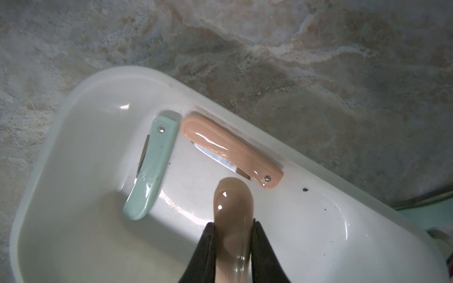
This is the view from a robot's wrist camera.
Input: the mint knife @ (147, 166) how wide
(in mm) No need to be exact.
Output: 22 millimetres
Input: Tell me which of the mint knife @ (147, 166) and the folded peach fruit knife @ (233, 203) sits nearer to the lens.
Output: The folded peach fruit knife is the nearer one.
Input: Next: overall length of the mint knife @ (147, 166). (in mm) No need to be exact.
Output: 95 millimetres end to end.
